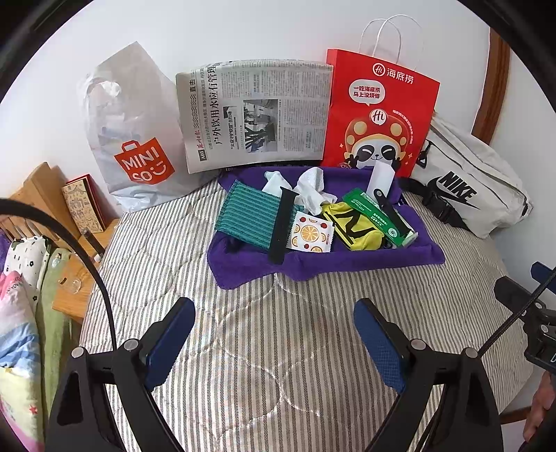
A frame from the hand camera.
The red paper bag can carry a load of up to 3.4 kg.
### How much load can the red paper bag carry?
The red paper bag can carry up to 3.4 kg.

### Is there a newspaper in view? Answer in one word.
Yes

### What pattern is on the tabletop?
The tabletop has thin, dark, wavy stripes like wood grain.

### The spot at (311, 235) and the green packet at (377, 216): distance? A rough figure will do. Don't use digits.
Twelve centimetres.

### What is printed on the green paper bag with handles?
The bag with handles is red, with a cartoon face and white writing.

